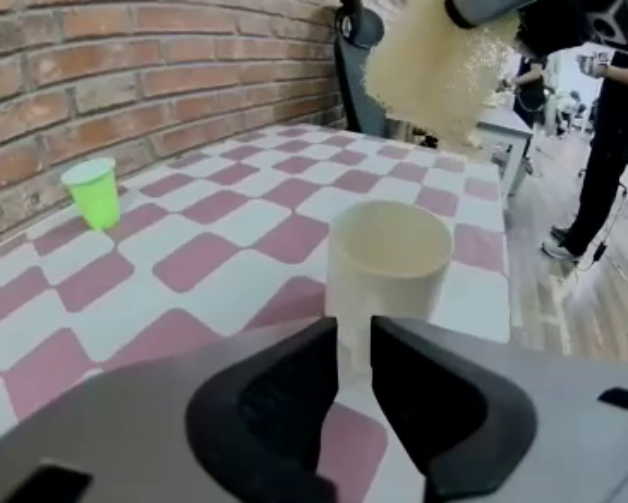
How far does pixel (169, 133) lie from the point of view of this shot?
roughly 18.4 inches
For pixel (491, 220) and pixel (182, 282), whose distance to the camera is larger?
pixel (491, 220)
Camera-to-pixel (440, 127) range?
roughly 4.6 inches
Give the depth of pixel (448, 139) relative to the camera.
roughly 4.7 inches
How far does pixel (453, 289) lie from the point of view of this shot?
roughly 9.7 inches
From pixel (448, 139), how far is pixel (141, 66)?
roughly 20.7 inches
